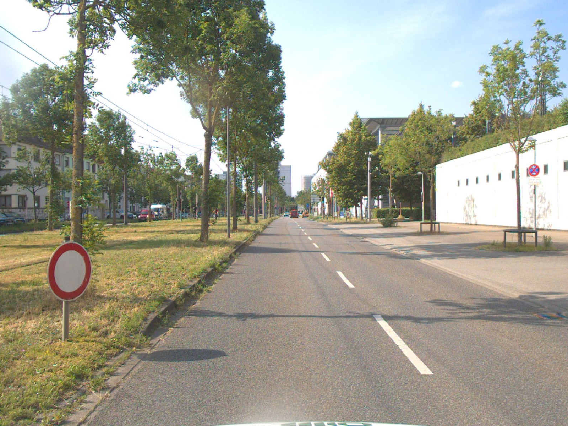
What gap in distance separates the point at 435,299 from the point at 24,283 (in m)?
7.31

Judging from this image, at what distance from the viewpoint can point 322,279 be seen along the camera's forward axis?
12.5 metres

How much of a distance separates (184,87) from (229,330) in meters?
15.0

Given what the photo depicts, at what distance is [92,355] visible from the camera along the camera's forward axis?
5.59m

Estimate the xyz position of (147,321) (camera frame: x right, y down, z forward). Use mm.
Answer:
(-1690, 1272, 7131)

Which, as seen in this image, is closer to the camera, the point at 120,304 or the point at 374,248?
the point at 120,304

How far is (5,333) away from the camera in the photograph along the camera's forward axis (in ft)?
21.3

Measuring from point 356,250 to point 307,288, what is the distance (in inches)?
449

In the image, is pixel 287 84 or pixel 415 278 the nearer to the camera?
pixel 415 278

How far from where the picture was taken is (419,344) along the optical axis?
6616 millimetres

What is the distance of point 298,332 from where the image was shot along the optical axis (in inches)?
282

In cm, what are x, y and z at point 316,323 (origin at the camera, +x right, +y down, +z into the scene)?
(43, 142, 774)

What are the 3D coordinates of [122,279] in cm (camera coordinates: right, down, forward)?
(-310, 122, 1110)

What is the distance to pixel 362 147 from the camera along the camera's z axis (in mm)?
63641

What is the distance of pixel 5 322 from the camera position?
695 cm

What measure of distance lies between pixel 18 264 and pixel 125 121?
35294 mm

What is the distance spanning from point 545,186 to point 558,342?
29.3m

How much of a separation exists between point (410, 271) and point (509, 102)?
10368 mm

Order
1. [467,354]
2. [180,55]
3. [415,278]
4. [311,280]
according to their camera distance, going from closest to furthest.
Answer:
[467,354] → [180,55] → [311,280] → [415,278]

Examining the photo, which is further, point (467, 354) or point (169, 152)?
point (169, 152)

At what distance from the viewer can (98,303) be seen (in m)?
8.03

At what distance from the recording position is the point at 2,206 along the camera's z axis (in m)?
75.6

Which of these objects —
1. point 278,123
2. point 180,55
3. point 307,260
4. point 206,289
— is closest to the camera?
point 180,55
